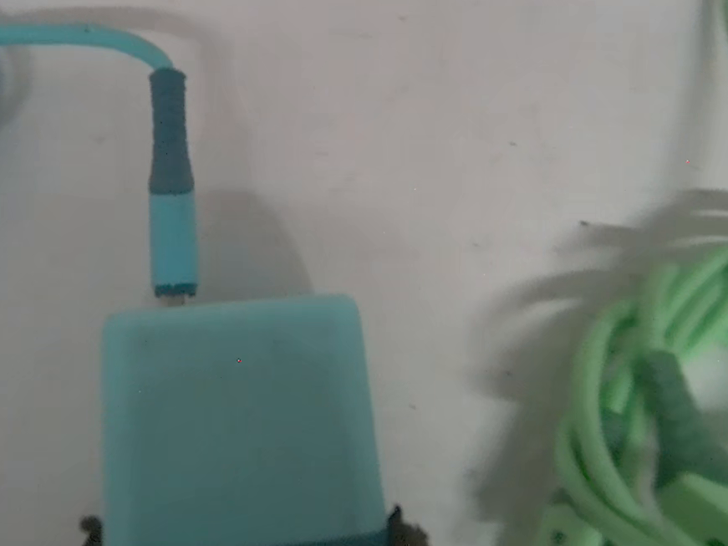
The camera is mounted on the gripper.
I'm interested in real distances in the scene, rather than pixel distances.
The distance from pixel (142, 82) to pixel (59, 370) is 5 centimetres.
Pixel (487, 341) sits 11 centimetres from the camera.
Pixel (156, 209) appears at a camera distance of 8 centimetres.
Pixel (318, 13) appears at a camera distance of 11 centimetres.
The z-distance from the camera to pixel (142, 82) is 10 centimetres.
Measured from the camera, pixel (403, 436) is 11 centimetres away.
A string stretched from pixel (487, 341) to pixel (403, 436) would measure 2 centimetres.
